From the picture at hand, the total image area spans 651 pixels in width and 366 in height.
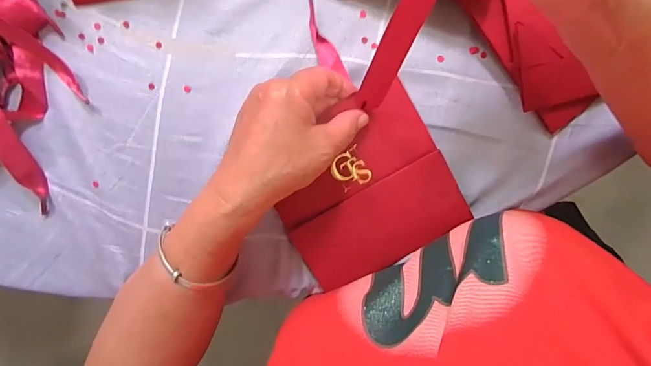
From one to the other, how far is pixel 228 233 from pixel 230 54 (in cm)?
15.6

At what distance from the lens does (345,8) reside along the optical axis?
1.061 feet

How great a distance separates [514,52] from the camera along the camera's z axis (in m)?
0.301

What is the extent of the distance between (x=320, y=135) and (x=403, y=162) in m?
0.082

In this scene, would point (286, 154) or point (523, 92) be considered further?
point (523, 92)

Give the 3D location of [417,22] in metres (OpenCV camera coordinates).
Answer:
(0.055, -0.097, 0.236)

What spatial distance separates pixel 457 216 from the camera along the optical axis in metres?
0.311

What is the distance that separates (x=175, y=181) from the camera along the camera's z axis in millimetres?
333

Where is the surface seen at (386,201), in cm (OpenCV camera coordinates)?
(4.9, 1.5, 31.6)

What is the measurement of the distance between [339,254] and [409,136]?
0.368ft

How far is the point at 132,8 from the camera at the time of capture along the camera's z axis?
324 mm

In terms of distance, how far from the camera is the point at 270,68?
32.5 centimetres

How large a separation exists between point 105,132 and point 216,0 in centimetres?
14.4

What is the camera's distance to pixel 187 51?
325 mm

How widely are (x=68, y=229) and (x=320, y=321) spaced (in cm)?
22.7

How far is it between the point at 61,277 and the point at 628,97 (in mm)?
446

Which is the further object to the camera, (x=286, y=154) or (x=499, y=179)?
(x=499, y=179)

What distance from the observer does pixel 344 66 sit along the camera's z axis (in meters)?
0.323

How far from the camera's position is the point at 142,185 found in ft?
1.088

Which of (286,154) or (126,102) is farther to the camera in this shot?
(126,102)

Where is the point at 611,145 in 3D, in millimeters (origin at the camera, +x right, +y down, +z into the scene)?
(238, -31, 326)
